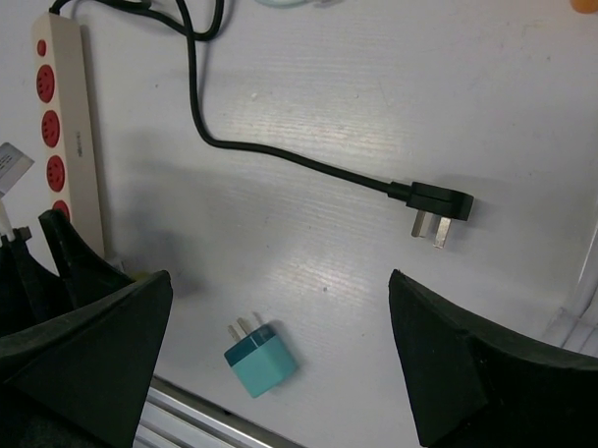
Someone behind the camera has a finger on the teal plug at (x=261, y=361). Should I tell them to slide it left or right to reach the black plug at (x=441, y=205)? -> right
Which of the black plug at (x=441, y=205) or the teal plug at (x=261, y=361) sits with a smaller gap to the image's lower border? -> the teal plug
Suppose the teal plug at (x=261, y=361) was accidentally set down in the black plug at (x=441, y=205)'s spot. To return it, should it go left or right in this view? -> left
